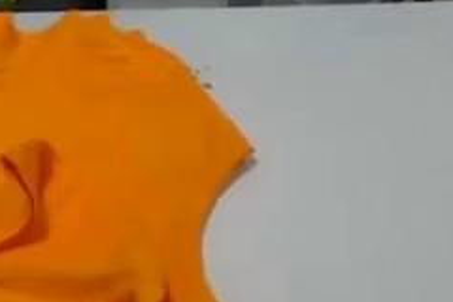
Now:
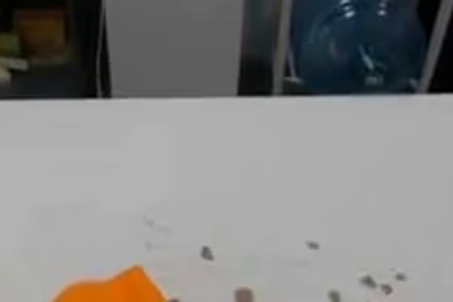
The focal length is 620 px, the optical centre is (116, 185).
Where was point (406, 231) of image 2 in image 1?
[219, 54]
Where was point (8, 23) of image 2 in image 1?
hidden
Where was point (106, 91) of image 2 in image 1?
hidden
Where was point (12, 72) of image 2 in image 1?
hidden
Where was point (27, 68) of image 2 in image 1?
hidden
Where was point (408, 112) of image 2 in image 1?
[246, 14]
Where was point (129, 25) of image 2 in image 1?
hidden
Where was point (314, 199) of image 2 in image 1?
[173, 44]
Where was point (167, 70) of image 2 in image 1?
hidden
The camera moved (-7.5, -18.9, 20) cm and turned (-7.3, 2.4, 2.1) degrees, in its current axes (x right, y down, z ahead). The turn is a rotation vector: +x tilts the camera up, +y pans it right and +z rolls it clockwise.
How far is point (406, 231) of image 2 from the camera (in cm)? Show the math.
Match in image 1: (219, 54)
Lens distortion: small
With the camera's turn undone = (219, 54) rotated by (7.3, -2.4, -2.1) degrees = (189, -34)
Disparity in y = -34 - 231 = -265 px
Pixels from centre = -34 - 185 = -219 px
Depth = (focal length · move down - pixels from centre · move ahead) / disparity = (620 · (-18.9) - (-219) · 20) / (-265) = (-11718 - (-4380)) / (-265) = -7338 / (-265) = 27.7 cm
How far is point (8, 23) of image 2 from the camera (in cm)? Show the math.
Match in image 1: hidden, so can't triangulate
Estimated depth ≈ 172.5 cm
